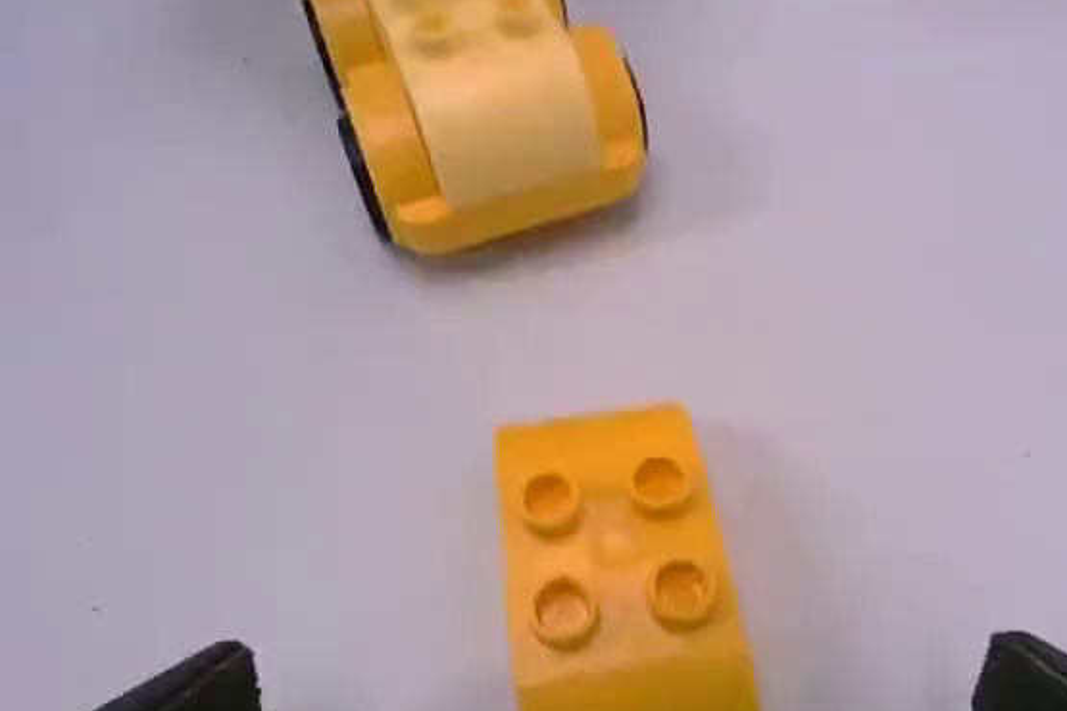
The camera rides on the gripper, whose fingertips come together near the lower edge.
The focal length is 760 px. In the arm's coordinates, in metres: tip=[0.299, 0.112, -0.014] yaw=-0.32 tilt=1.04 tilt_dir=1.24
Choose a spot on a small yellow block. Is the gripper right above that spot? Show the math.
Small yellow block: at (618, 608)
Where the gripper would land: (622, 689)
Gap right in the picture ≈ -0.001 m
Gap up in the picture ≈ 0.010 m
Picture right, in the arm's axes = (cos(yaw), sin(yaw)) = (cos(-0.32), sin(-0.32)) = (0.949, -0.315)
Picture up, in the arm's axes = (-sin(yaw), cos(yaw)) = (0.315, 0.949)
Move = gap right * picture right + gap up * picture up = -0.001 * (0.949, -0.315) + 0.010 * (0.315, 0.949) = (0.002, 0.010) m
New position = tip + move = (0.299, 0.112) + (0.002, 0.010) = (0.301, 0.122) m
Distance to move = sqrt(0.002^2 + 0.010^2) = 0.010 m
Lined up (within 0.02 m)? 0.010 < 0.02, so yes
